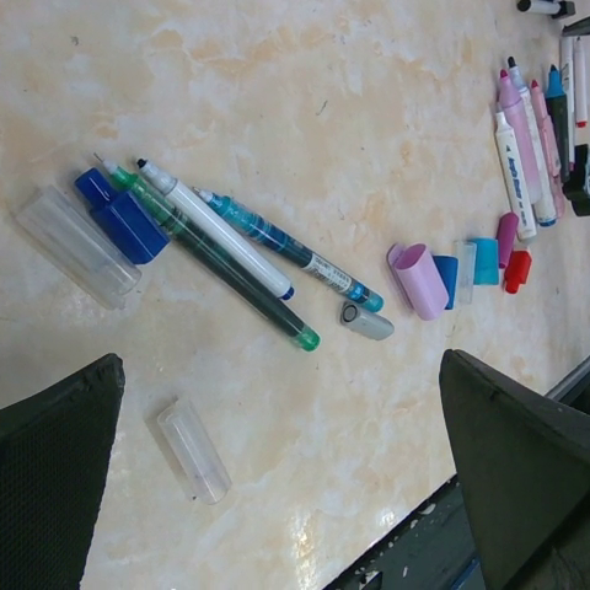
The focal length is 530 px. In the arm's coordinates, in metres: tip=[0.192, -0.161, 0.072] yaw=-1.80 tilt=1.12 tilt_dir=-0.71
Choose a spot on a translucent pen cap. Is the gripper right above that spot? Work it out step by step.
Translucent pen cap: pixel (53, 220)
Going straight down, the gripper lands at: (165, 354)
Offset right in the image ≈ -0.045 m
Offset up in the image ≈ 0.041 m
Image right, in the arm's axes = (cos(yaw), sin(yaw)) = (cos(-1.80), sin(-1.80)) = (-0.227, -0.974)
Image up, in the arm's axes = (-sin(yaw), cos(yaw)) = (0.974, -0.227)
Move = offset right · image right + offset up · image up = -0.045 · (-0.227, -0.974) + 0.041 · (0.974, -0.227) = (0.050, 0.035) m
New position = tip + move = (0.192, -0.161) + (0.050, 0.035) = (0.242, -0.126) m
Length of the move = √(0.050² + 0.035²) = 0.061 m
Lined up (within 0.02 m)? 0.061 ≥ 0.02, so no
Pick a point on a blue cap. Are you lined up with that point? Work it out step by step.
Blue cap: pixel (129, 226)
Going straight down, the gripper lands at: (165, 354)
Offset right in the image ≈ -0.023 m
Offset up in the image ≈ 0.042 m
Image right, in the arm's axes = (cos(yaw), sin(yaw)) = (cos(-1.80), sin(-1.80)) = (-0.227, -0.974)
Image up, in the arm's axes = (-sin(yaw), cos(yaw)) = (0.974, -0.227)
Move = offset right · image right + offset up · image up = -0.023 · (-0.227, -0.974) + 0.042 · (0.974, -0.227) = (0.046, 0.013) m
New position = tip + move = (0.192, -0.161) + (0.046, 0.013) = (0.238, -0.148) m
Length of the move = √(0.046² + 0.013²) = 0.048 m
Lined up (within 0.02 m)? 0.048 ≥ 0.02, so no
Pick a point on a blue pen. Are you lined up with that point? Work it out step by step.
Blue pen: pixel (245, 220)
Going straight down, the gripper lands at: (165, 354)
Offset right in the image ≈ 0.029 m
Offset up in the image ≈ 0.052 m
Image right, in the arm's axes = (cos(yaw), sin(yaw)) = (cos(-1.80), sin(-1.80)) = (-0.227, -0.974)
Image up, in the arm's axes = (-sin(yaw), cos(yaw)) = (0.974, -0.227)
Move = offset right · image right + offset up · image up = 0.029 · (-0.227, -0.974) + 0.052 · (0.974, -0.227) = (0.044, -0.040) m
New position = tip + move = (0.192, -0.161) + (0.044, -0.040) = (0.236, -0.201) m
Length of the move = √(0.044² + (-0.040)²) = 0.059 m
Lined up (within 0.02 m)? 0.059 ≥ 0.02, so no
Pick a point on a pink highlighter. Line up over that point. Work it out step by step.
Pink highlighter: pixel (509, 101)
Going straight down, the gripper lands at: (165, 354)
Offset right in the image ≈ 0.273 m
Offset up in the image ≈ 0.173 m
Image right, in the arm's axes = (cos(yaw), sin(yaw)) = (cos(-1.80), sin(-1.80)) = (-0.227, -0.974)
Image up, in the arm's axes = (-sin(yaw), cos(yaw)) = (0.974, -0.227)
Move = offset right · image right + offset up · image up = 0.273 · (-0.227, -0.974) + 0.173 · (0.974, -0.227) = (0.107, -0.305) m
New position = tip + move = (0.192, -0.161) + (0.107, -0.305) = (0.299, -0.466) m
Length of the move = √(0.107² + (-0.305)²) = 0.323 m
Lined up before moving (within 0.02 m)? 0.323 ≥ 0.02, so no
